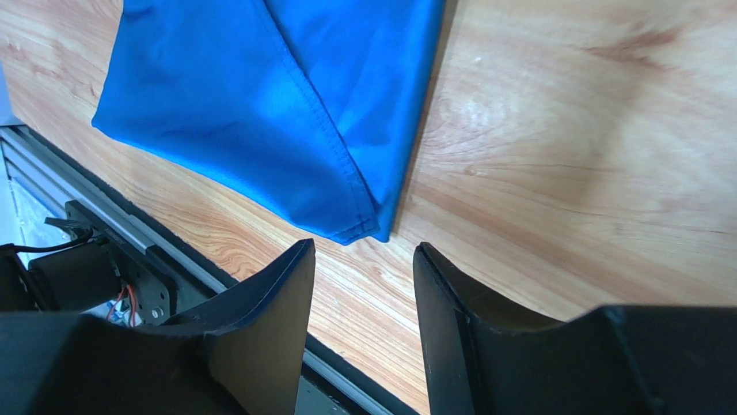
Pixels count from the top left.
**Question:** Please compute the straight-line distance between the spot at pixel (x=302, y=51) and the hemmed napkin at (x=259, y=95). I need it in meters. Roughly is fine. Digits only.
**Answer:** 0.04

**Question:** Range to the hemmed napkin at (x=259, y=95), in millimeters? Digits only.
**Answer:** 205

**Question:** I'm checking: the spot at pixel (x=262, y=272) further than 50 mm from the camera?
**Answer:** yes

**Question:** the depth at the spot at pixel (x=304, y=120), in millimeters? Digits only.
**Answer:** 193

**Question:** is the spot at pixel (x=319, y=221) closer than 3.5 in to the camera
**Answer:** no

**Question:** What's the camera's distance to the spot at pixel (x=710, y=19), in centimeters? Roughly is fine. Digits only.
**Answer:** 11

